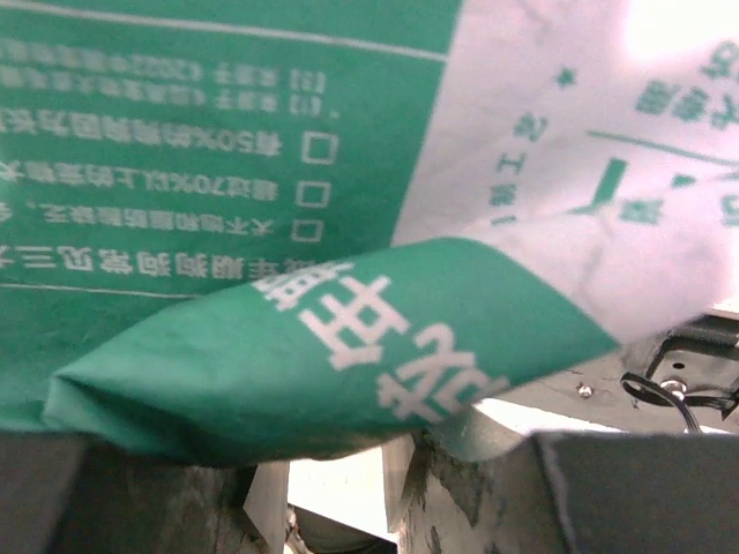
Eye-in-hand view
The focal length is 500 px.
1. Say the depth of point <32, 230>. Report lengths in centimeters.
7.1cm
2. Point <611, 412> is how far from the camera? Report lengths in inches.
14.2in
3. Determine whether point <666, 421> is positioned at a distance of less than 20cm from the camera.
Nope
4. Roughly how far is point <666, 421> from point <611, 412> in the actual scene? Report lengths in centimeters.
3.4cm
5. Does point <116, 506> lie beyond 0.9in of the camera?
Yep
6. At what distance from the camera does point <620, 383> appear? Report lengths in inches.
13.2in
